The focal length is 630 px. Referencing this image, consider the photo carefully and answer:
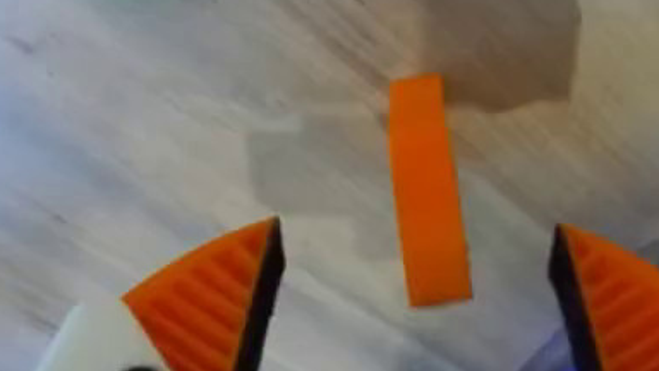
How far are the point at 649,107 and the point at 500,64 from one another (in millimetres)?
63

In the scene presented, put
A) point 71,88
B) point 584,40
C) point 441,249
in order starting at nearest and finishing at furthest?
point 441,249 < point 584,40 < point 71,88

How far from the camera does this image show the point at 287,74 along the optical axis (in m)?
0.248

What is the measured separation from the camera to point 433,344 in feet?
1.018

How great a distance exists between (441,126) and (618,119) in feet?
0.300

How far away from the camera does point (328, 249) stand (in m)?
0.287

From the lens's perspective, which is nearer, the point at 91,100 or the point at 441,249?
the point at 441,249

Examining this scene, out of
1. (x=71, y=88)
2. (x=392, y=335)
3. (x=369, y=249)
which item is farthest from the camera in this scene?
(x=392, y=335)

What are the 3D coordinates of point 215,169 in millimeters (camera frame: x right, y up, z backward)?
(-47, 7, -271)

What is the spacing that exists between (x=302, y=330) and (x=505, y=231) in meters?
0.113

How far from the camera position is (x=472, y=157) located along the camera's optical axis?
0.840ft

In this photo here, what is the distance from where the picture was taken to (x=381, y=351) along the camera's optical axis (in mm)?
315

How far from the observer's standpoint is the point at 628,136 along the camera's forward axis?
244 millimetres

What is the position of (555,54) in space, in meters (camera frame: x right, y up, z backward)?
(0.086, 0.050, -0.232)

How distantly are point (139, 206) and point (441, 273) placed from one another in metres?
0.154

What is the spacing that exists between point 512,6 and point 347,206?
0.349 feet

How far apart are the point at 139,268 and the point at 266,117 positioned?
0.331 ft

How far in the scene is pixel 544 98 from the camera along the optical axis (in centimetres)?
24.1

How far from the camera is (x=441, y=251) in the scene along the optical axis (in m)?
0.182

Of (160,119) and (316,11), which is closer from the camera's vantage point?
(316,11)

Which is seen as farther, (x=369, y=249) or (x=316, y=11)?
(x=369, y=249)

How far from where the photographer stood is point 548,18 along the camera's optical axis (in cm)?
22.6

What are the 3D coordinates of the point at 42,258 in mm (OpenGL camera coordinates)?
(-130, -34, -304)
